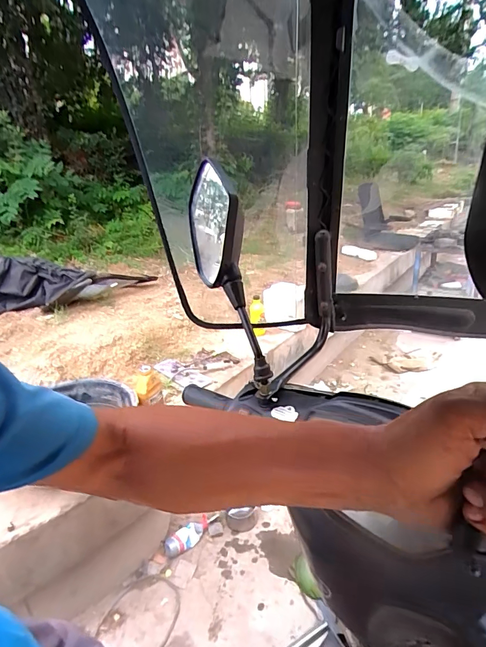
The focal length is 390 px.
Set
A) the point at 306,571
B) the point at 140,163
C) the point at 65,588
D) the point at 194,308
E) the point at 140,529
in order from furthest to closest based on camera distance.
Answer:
the point at 194,308 > the point at 140,529 > the point at 65,588 > the point at 306,571 > the point at 140,163

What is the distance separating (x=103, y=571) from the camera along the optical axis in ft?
4.534

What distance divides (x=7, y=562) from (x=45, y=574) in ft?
0.369

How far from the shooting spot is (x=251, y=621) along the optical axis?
48.72 inches

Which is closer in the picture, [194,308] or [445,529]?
[445,529]

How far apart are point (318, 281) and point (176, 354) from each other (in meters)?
1.387

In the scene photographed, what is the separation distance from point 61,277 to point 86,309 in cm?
22.7

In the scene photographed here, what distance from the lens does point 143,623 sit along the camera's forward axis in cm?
124.3

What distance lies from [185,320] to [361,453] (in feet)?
6.223

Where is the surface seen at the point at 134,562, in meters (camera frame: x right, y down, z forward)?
(-0.394, 0.867, 1.423)

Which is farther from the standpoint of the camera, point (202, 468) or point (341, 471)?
point (202, 468)

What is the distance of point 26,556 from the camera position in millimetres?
1098

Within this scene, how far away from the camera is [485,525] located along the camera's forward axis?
22.5 cm

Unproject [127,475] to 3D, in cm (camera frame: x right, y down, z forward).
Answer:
(-10.3, 13.7, 35.3)

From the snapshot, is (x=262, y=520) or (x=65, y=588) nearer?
(x=65, y=588)

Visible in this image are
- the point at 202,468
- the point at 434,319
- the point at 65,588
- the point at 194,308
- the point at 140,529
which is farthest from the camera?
the point at 194,308

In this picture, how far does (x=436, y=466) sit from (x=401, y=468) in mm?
20

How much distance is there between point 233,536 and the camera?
1.524 metres

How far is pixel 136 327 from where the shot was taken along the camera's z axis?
77.67 inches

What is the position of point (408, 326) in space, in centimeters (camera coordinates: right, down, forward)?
(27.6, 0.6, 65.6)

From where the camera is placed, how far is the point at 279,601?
1282 mm

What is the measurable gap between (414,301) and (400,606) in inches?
17.00

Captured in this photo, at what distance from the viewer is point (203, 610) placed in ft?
4.200
